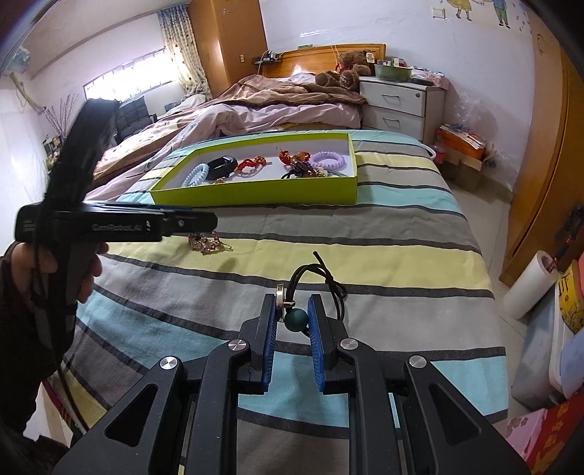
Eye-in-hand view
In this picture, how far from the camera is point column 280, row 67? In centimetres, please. 174.7 centimetres.
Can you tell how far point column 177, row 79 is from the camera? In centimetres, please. 201.2 centimetres or so.
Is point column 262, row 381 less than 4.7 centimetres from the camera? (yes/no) No.
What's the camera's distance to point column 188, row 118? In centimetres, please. It's roughly 124.9 centimetres from the lens.
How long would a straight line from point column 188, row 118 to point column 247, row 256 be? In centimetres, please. About 151.8 centimetres apart.
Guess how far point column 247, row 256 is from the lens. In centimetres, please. Roughly 20.1 centimetres from the viewpoint.
